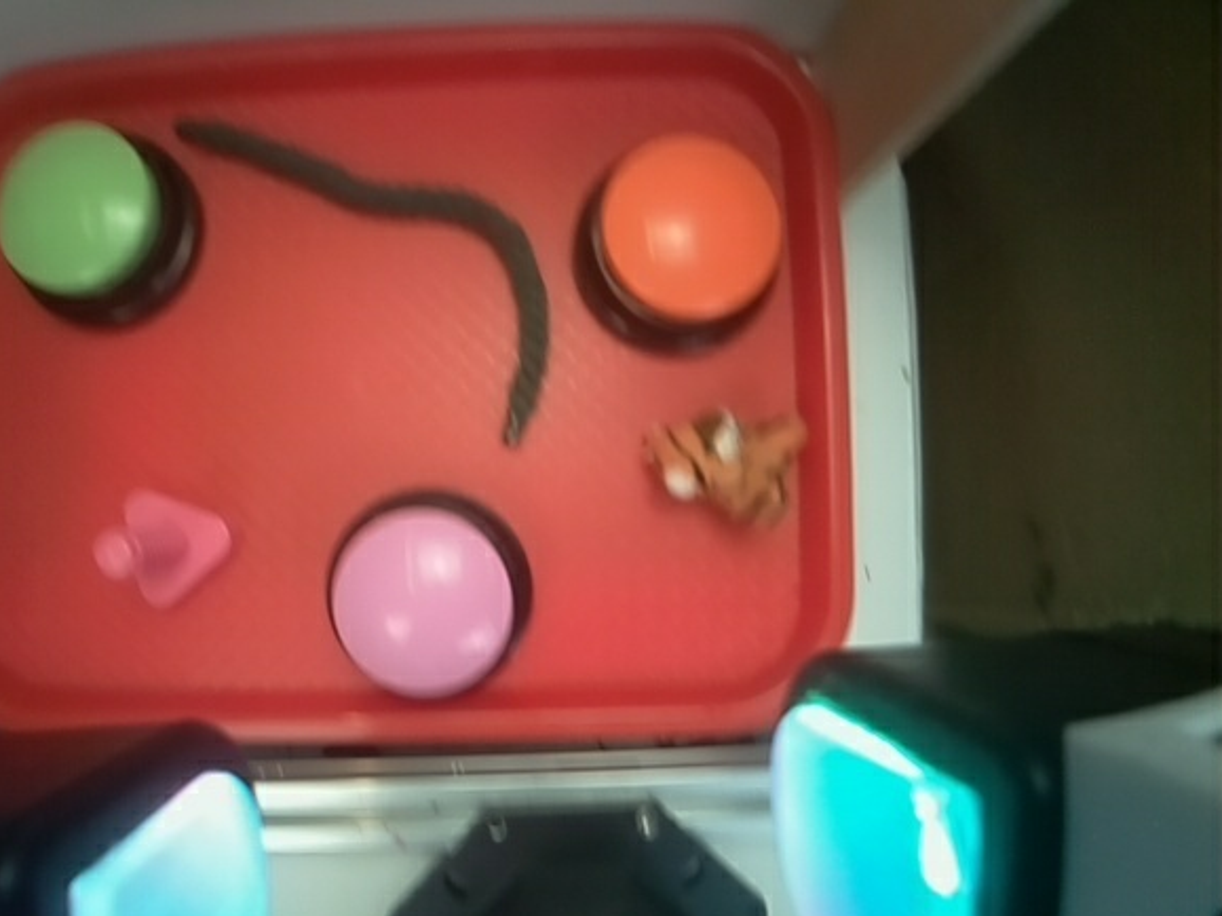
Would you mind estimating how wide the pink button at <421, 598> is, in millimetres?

68 mm, roughly.

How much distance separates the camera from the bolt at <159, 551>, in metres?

The bolt at <159, 551> sits about 0.272 m away.

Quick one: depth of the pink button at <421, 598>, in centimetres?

Estimated at 26.1 cm.

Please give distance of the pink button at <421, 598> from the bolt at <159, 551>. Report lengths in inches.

Approximately 4.2 in.

